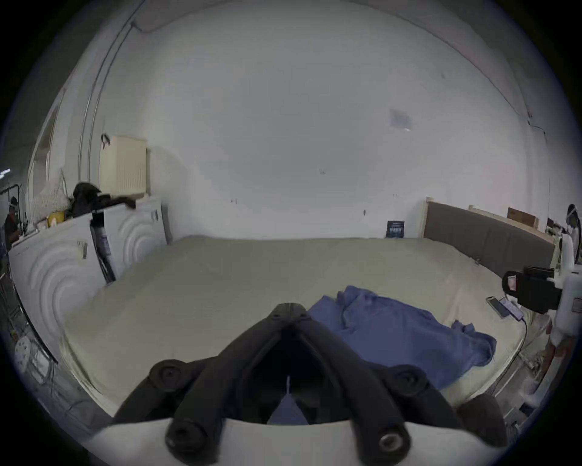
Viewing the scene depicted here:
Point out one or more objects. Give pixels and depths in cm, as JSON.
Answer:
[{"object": "shirt", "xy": [397, 334], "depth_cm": 36.4}]

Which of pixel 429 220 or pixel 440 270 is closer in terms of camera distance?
pixel 440 270

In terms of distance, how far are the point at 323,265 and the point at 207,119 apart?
1.302 metres

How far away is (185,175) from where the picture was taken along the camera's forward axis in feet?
3.719

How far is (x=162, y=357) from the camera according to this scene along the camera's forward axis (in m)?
0.272

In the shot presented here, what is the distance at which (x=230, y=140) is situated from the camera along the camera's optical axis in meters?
1.073

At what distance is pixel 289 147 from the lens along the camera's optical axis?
109.8cm

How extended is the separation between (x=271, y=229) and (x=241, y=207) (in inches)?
10.68

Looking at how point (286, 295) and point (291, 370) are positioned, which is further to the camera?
point (286, 295)

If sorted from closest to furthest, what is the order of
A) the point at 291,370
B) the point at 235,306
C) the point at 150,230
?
the point at 291,370 < the point at 235,306 < the point at 150,230

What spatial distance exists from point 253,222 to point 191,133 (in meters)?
0.875

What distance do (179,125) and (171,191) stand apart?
553 millimetres

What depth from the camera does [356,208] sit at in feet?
3.999

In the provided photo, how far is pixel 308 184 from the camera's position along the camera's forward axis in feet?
3.840

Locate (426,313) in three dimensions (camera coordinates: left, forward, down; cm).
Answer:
(-44.4, 41.2, 26.3)

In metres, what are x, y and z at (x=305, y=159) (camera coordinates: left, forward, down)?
(-0.099, 1.123, -0.514)

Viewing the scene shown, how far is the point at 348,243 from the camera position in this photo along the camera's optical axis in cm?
106.7

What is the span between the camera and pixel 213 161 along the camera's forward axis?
1113 mm
